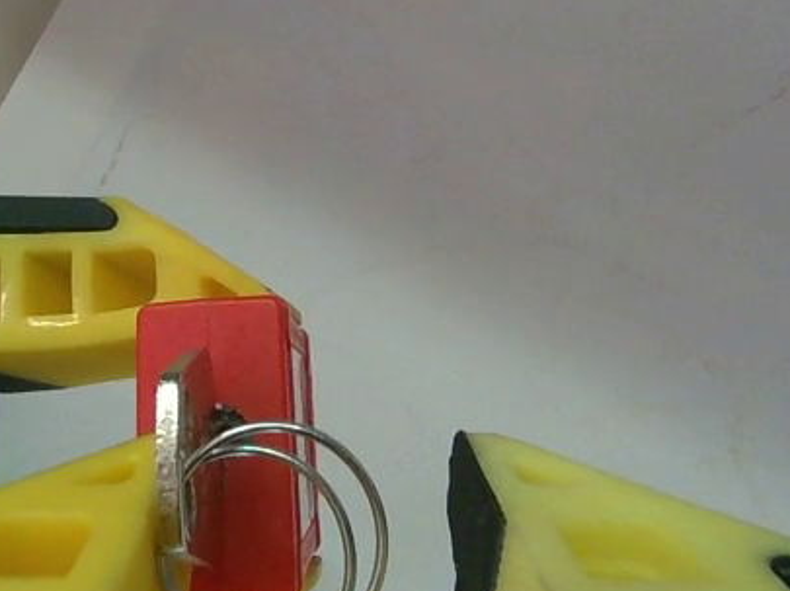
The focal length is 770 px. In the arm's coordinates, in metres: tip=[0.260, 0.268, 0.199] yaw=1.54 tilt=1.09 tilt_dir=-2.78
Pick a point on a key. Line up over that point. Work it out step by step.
Key: at (172, 463)
Going straight down, the gripper lands at: (329, 472)
Error right in the image ≈ -0.004 m
Error up in the image ≈ -0.001 m
Image right, in the arm's axes = (cos(yaw), sin(yaw)) = (cos(1.54), sin(1.54)) = (0.031, 1.000)
Image up, in the arm's axes = (-sin(yaw), cos(yaw)) = (-1.000, 0.031)
Move = error right * image right + error up * image up = -0.004 * (0.031, 1.000) + (-0.001) * (-1.000, 0.031) = (0.001, -0.004) m
Target = tip + move = (0.260, 0.268) + (0.001, -0.004) = (0.261, 0.264) m
Length of the move = sqrt(0.001^2 + (-0.004)^2) = 0.004 m
Lined up to begin with (within 0.02 m)? 0.004 < 0.02, so yes
